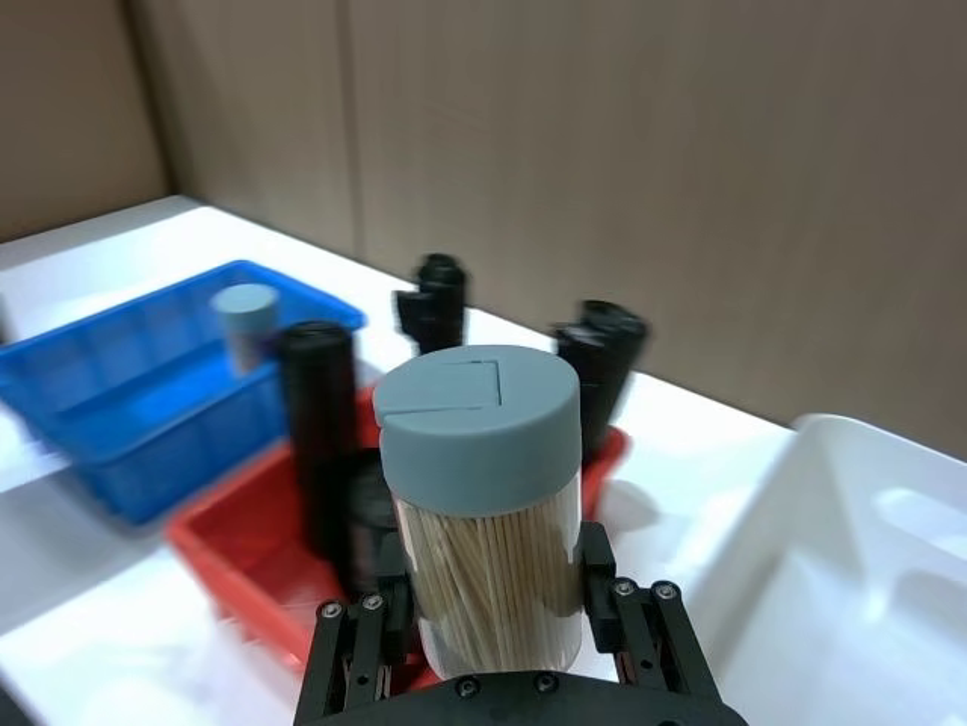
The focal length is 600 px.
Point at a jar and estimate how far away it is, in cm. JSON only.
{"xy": [478, 419], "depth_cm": 11.9}
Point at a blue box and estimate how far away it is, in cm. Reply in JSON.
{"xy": [129, 389], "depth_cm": 51.9}
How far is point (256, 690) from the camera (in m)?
0.325
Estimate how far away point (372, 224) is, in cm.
70.8
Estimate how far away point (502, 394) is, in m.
0.127
